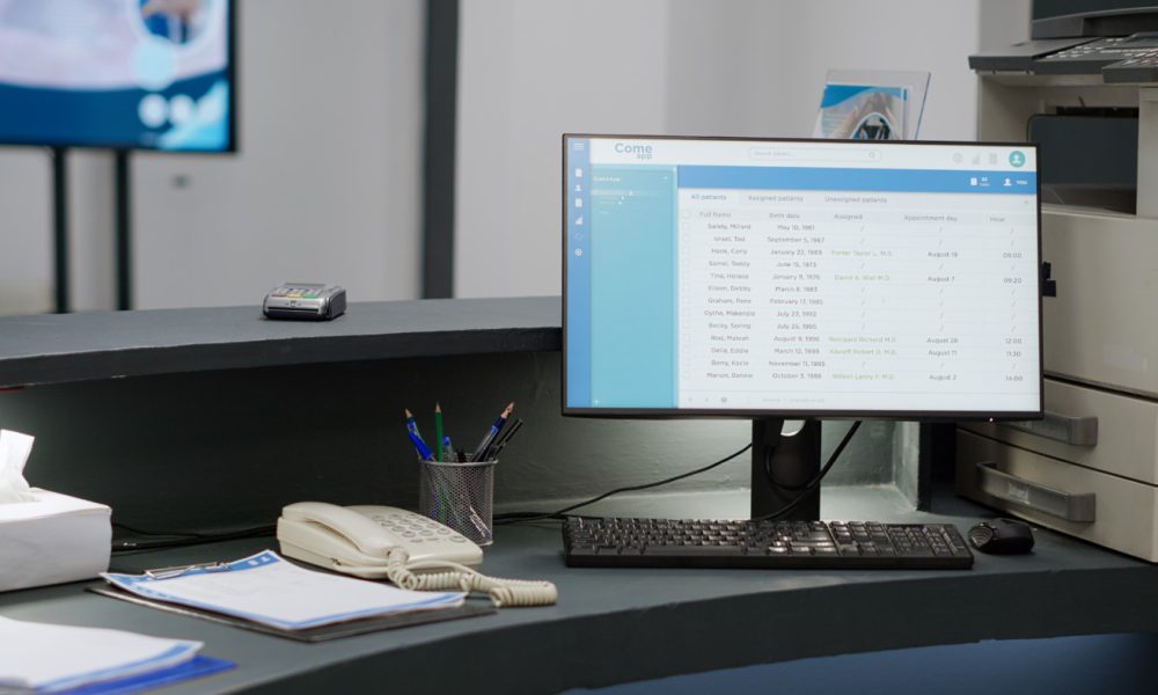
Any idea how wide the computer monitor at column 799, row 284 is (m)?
0.52 meters.
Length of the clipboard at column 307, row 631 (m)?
0.38 meters.
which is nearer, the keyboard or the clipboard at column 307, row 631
The clipboard.
